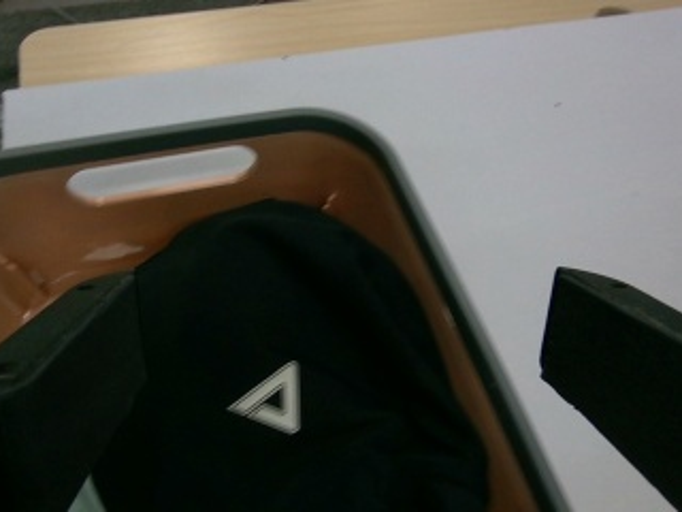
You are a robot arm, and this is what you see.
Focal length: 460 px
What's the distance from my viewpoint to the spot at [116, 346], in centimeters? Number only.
7.6
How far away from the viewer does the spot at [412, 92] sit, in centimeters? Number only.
36.0
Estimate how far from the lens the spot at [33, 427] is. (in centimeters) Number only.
5.6
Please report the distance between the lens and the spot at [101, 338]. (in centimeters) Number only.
7.1
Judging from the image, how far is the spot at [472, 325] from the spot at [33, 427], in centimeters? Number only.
14.9
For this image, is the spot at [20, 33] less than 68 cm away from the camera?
no
